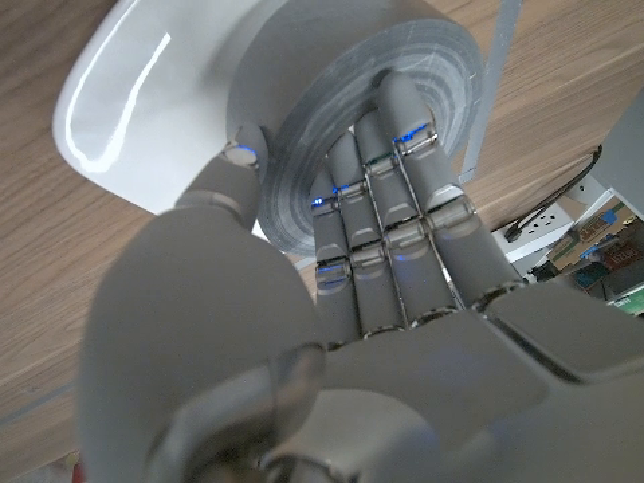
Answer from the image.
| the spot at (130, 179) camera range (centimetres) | 20.0 |
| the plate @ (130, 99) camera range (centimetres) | 16.6 |
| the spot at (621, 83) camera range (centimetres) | 34.4 |
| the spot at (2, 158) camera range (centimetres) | 16.7 |
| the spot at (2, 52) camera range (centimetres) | 13.6 |
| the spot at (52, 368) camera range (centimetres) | 34.7 |
